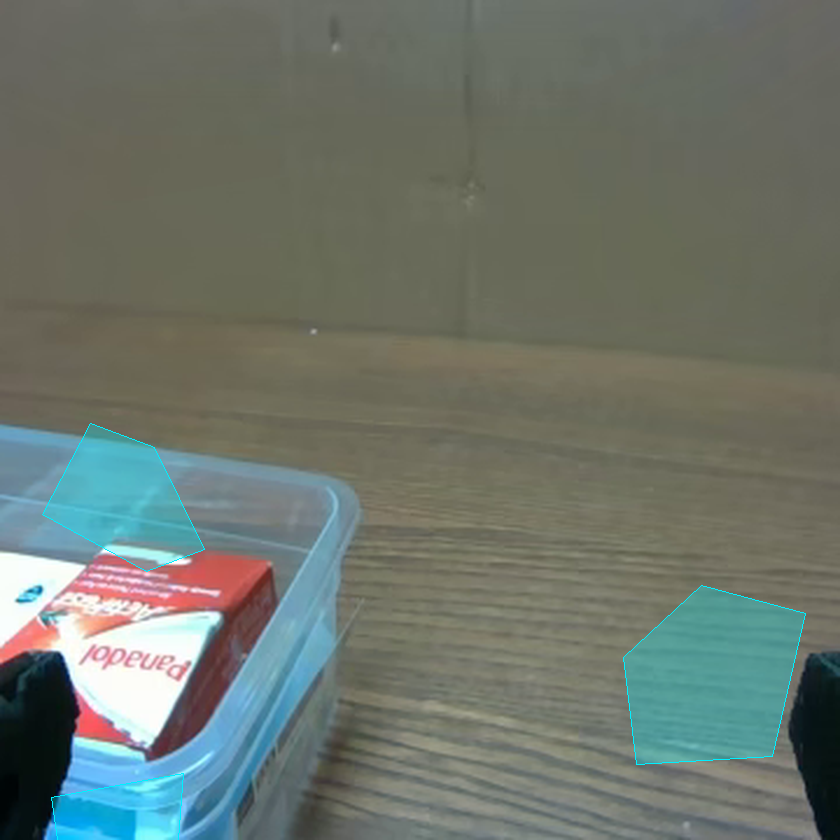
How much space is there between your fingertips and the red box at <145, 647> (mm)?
178

